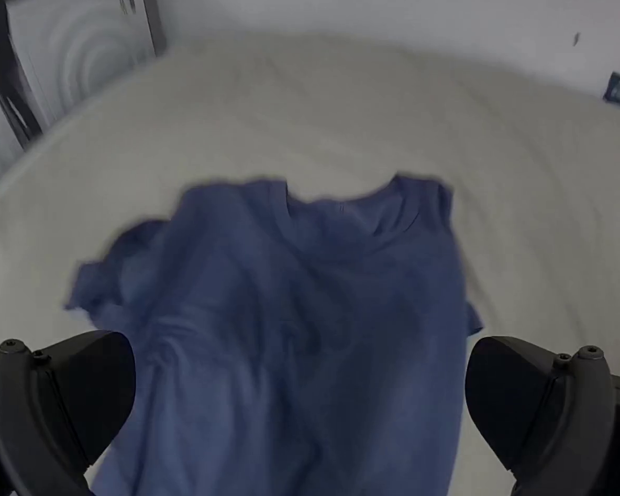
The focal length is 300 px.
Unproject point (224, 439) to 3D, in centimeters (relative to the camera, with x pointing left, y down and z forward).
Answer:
(6.4, 15.2, 20.0)

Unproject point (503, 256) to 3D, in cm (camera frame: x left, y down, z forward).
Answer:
(-21.1, 1.8, 28.7)

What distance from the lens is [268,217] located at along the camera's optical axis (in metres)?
0.313

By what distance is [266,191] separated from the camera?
338 millimetres

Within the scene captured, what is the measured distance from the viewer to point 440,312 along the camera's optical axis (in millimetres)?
234

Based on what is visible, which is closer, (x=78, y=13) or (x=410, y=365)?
(x=410, y=365)

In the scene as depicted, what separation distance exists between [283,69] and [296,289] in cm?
52.2

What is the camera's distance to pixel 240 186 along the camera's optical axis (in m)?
0.341

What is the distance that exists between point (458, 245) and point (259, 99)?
0.407m

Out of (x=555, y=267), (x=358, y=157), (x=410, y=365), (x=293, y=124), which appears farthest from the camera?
(x=293, y=124)

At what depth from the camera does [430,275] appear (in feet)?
0.812

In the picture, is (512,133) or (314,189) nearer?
(314,189)

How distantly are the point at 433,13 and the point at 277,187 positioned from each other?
0.858 meters

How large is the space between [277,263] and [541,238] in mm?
316

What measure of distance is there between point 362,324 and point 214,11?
116.9 cm

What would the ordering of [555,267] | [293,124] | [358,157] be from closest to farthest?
[555,267]
[358,157]
[293,124]

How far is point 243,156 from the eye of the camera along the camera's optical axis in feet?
1.257

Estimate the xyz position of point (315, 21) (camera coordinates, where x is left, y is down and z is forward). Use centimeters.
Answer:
(-2.3, -75.4, 80.0)

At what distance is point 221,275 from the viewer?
0.923ft

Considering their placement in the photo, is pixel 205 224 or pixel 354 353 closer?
pixel 354 353

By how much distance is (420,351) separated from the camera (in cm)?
22.0

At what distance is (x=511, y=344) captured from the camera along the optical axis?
7.2 cm

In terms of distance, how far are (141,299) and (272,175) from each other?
0.211 m
